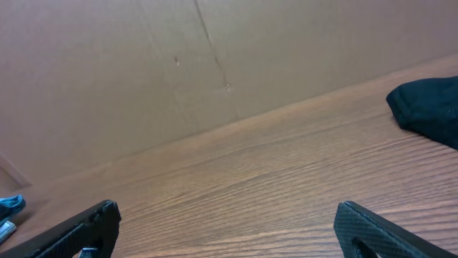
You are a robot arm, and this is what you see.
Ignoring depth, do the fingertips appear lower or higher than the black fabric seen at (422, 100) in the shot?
The fingertips are lower in the shot.
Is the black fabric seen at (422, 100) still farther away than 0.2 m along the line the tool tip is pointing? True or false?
true
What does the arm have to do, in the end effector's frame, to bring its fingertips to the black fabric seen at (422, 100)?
It's 11.2 in to the right, 1.3 in down and 10.0 in forward.
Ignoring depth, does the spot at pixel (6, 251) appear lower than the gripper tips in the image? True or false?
True.
